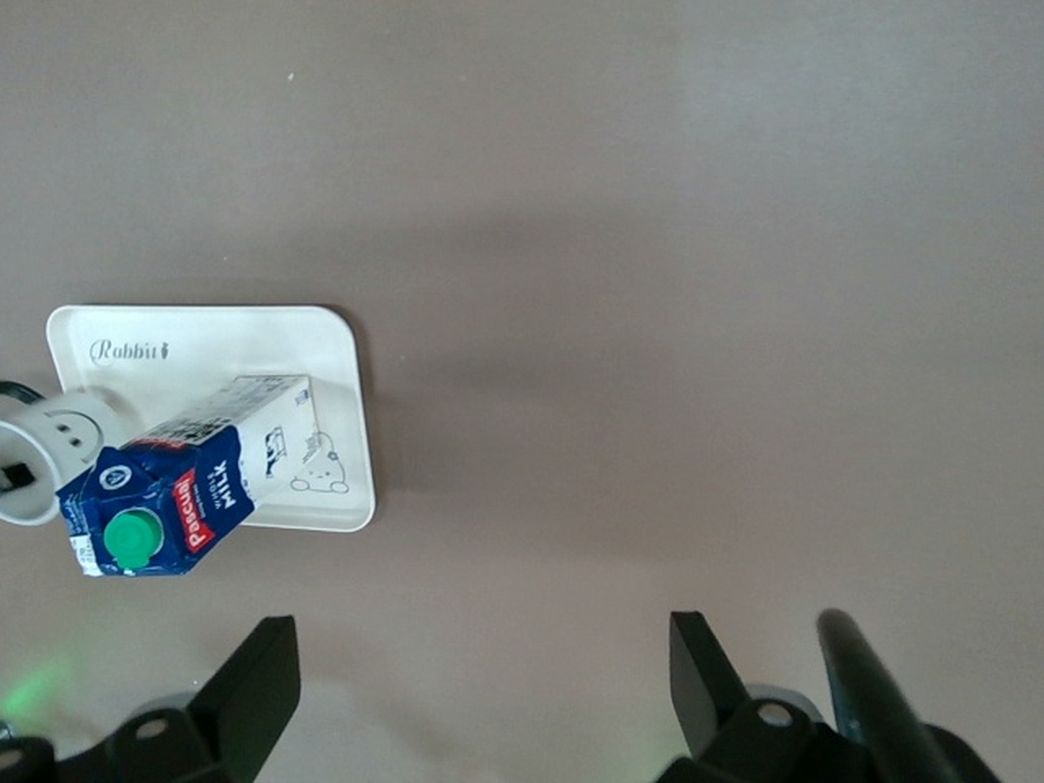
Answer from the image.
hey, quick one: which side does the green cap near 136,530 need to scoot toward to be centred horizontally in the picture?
Right
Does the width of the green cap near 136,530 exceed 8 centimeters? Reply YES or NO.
NO
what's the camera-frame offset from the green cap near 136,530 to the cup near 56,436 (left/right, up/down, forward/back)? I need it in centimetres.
Left by 15.1 centimeters, then up by 5.0 centimeters, then forward by 13.4 centimeters
